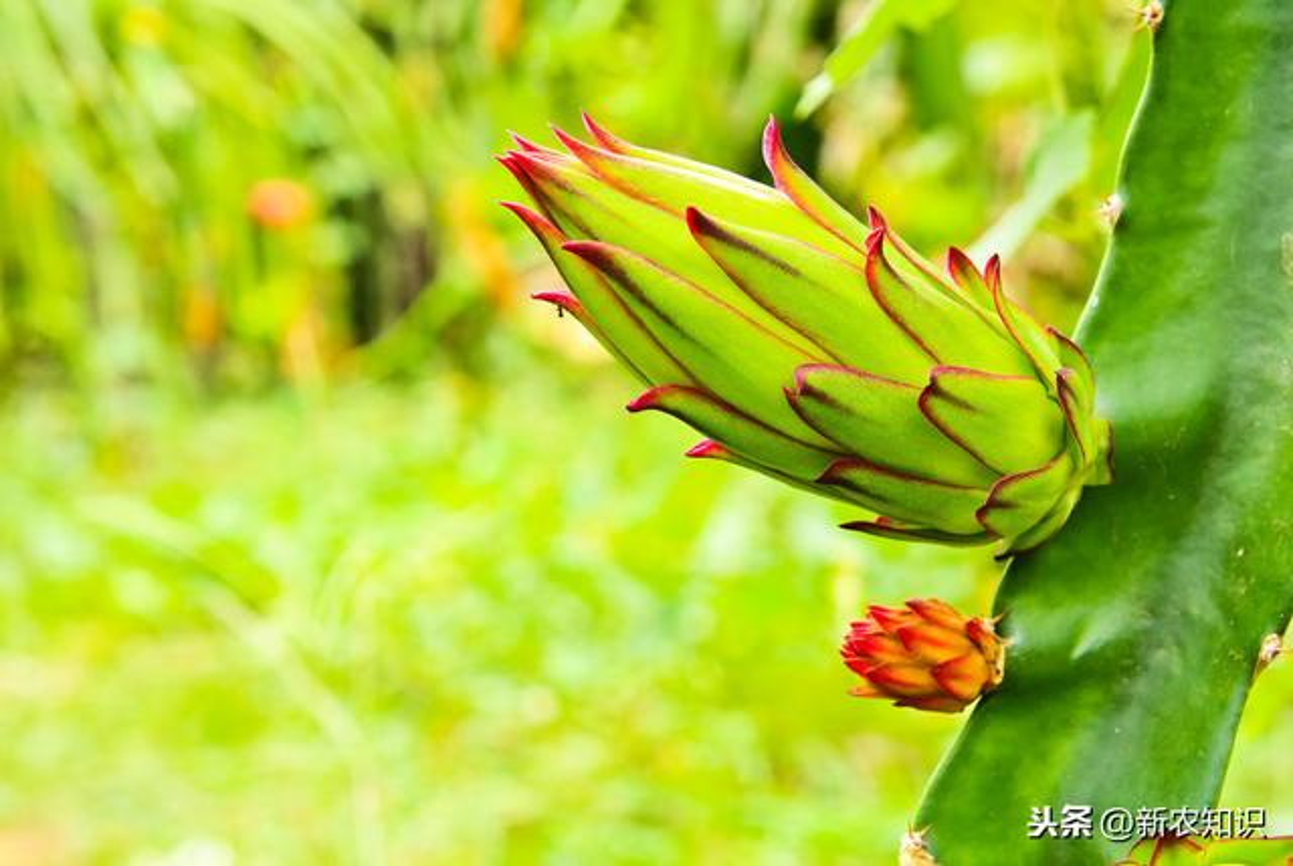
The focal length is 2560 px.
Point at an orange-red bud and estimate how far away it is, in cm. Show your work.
Location: (924, 657)
Opposite edges: (841, 648), (1003, 663)
Apparent span = sqrt((1003 - 841)^2 + (663 - 648)^2) = 163 px
True span ≈ 2.3 cm
Depth = focal length * true span / apparent span = 2560 * 2.3 / 163 = 36.1 cm
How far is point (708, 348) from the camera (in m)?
0.345
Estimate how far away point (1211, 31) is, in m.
0.380
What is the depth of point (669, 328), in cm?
34.4
